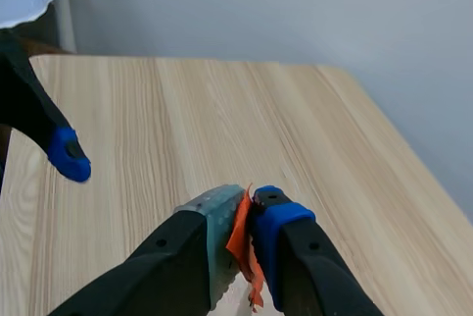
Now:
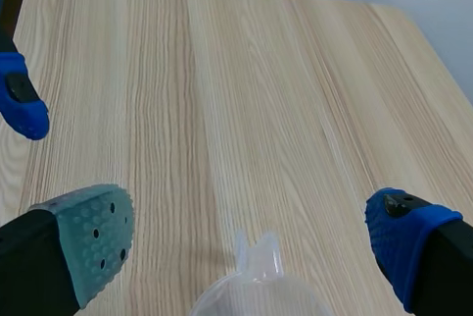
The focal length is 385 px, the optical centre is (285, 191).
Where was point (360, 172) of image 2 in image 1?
[315, 202]
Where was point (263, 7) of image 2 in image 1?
[225, 74]
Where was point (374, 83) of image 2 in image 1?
[322, 130]
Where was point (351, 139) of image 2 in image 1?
[306, 176]
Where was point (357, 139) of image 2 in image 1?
[311, 176]
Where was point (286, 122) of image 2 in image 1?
[251, 166]
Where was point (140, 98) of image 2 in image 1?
[126, 156]
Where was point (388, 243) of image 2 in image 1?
on the gripper
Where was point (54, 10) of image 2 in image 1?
[47, 88]
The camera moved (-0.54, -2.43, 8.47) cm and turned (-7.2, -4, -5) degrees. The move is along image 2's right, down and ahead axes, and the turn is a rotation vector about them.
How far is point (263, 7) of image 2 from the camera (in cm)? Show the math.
In image 1: (225, 74)
Lens distortion: small
Corrected for the turn = (225, 74) rotated by (7.2, 4, 5) degrees = (263, 16)
Shift in y = 16 - 7 = 9 px, too small to triangulate
Depth ≈ 59.6 cm
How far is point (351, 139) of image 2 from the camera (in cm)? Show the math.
In image 1: (306, 176)
Lens distortion: small
Corrected for the turn = (306, 176) rotated by (7.2, 4, 5) degrees = (337, 130)
Shift in x = 337 - 351 = -14 px
Pixels from centre = 337 - 285 = 52 px
Depth = (focal length × move right - pixels from centre × move ahead) / shift = (385 × (-0.54) - 52 × 8.47) / (-14) = (-207.9 - 440.44) / (-14) = -648.34 / (-14) = 46.3 cm
